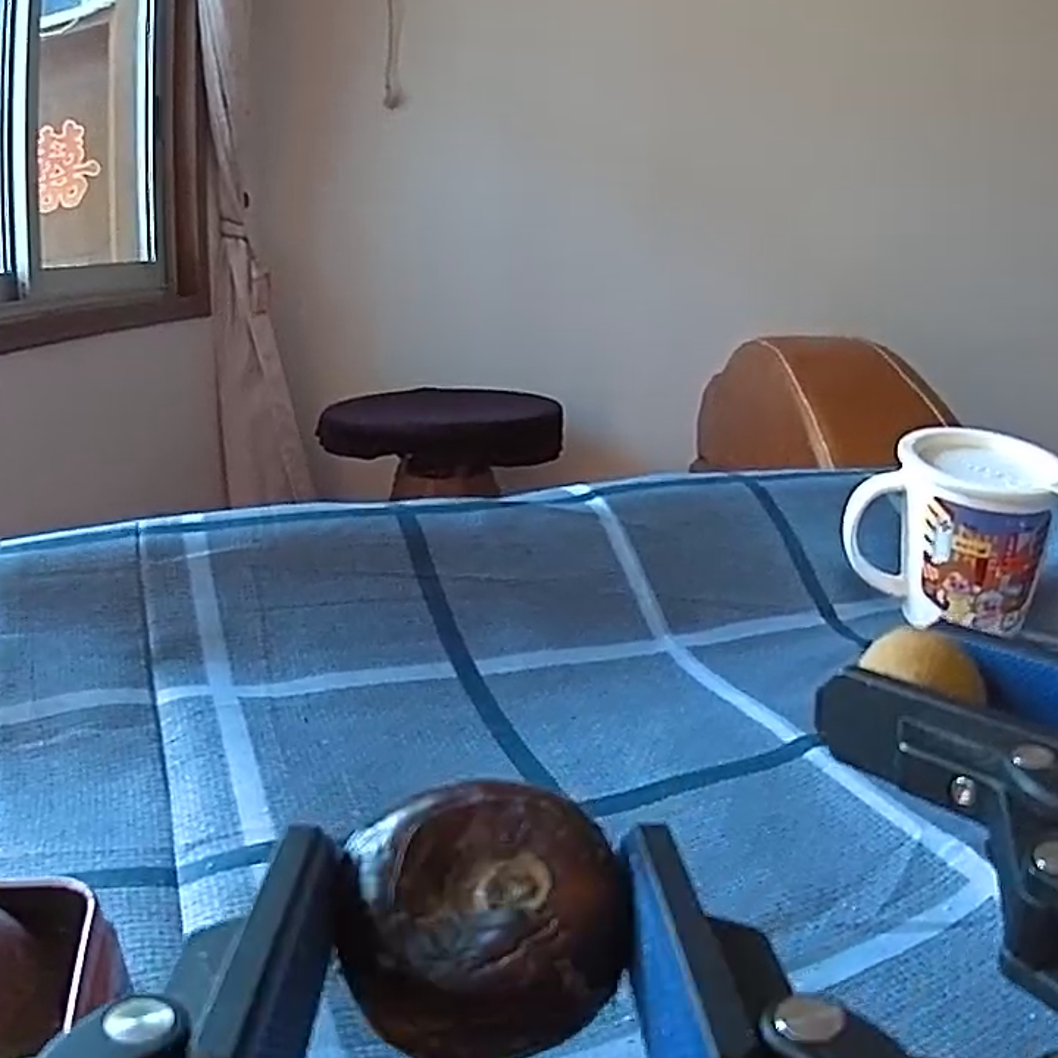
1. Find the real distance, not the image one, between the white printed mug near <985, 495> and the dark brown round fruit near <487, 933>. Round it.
39 cm
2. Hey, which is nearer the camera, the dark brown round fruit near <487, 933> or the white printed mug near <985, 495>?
the dark brown round fruit
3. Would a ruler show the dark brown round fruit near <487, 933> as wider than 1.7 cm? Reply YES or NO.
YES
